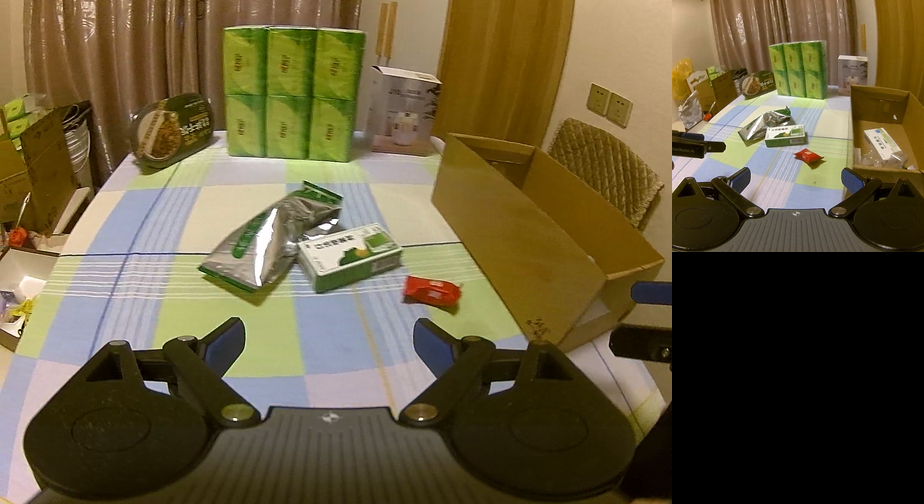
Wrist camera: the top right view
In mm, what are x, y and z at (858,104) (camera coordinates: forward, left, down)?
(439, -196, -72)

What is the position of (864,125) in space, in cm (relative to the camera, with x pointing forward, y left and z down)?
(44.3, -21.7, -0.4)

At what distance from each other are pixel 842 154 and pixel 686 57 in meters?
1.947

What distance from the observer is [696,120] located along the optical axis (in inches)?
41.22

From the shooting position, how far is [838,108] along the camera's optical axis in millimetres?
555

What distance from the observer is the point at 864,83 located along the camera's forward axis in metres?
0.571

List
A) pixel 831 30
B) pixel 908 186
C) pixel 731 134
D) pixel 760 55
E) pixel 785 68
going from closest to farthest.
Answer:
1. pixel 908 186
2. pixel 731 134
3. pixel 785 68
4. pixel 831 30
5. pixel 760 55

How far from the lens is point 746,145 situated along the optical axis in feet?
1.389

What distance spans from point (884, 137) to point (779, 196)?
12.08 inches

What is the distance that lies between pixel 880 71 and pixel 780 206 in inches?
29.75

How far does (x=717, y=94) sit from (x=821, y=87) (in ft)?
3.357

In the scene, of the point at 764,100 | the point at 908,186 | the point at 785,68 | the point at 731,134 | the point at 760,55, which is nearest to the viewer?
the point at 908,186

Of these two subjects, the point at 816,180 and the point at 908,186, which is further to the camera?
the point at 816,180

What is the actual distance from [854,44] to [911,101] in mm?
1206

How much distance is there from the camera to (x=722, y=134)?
487mm

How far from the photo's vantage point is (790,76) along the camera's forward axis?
2.076 ft

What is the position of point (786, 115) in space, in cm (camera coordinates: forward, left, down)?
(45.7, 3.6, -3.4)

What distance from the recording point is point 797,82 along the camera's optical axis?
0.638 metres

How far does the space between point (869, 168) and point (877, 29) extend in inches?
28.38

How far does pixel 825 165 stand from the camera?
332 millimetres

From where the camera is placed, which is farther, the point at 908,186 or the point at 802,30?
the point at 802,30

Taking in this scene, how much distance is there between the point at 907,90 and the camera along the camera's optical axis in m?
0.636

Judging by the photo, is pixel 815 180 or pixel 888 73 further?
pixel 888 73
